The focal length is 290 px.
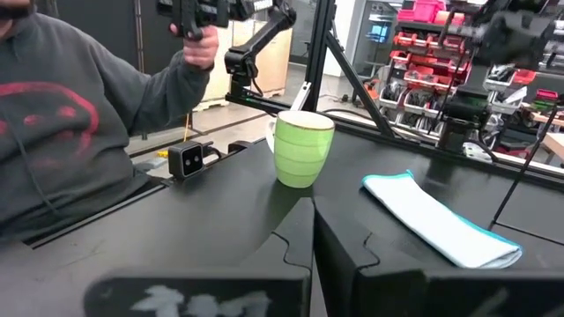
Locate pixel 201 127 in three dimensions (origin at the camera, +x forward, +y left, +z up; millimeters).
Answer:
(3020, 871, 344)

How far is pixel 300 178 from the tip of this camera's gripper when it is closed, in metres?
0.332

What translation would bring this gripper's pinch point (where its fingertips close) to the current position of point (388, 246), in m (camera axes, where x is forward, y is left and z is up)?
(-0.044, -0.013, -0.001)

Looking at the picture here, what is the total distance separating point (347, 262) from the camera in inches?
2.40

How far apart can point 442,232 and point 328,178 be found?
0.636 ft

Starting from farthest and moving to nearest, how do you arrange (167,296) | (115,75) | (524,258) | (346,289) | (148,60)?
1. (148,60)
2. (115,75)
3. (524,258)
4. (346,289)
5. (167,296)

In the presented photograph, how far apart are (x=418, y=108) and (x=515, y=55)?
6.401 feet

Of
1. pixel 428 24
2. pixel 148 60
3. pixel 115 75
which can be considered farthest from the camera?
pixel 148 60

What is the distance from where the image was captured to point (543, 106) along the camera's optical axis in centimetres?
206.7

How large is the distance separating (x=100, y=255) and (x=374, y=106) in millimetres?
632

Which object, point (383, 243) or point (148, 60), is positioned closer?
point (383, 243)

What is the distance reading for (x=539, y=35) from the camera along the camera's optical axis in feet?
1.210

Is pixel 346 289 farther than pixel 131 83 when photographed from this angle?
No

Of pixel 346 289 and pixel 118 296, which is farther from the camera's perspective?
pixel 346 289

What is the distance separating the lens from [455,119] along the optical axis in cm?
62.7

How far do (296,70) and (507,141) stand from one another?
3298 millimetres

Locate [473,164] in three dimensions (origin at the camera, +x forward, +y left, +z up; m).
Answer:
(0.624, -0.420, -0.010)

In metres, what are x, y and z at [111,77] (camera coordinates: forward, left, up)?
(0.518, 0.315, 0.150)

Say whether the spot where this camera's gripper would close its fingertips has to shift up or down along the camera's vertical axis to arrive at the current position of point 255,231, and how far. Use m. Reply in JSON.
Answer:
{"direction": "down", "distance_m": 0.069}

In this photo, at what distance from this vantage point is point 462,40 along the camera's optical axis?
0.450 meters

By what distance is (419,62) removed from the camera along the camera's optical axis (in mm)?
2206

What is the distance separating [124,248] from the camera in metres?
0.298

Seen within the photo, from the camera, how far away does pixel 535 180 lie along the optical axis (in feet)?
1.923

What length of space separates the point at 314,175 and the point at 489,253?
0.790ft

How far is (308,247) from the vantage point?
6.6 cm

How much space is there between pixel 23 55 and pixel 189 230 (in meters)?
0.318

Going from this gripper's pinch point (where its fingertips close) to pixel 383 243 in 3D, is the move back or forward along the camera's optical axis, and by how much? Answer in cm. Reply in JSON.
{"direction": "back", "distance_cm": 4.2}
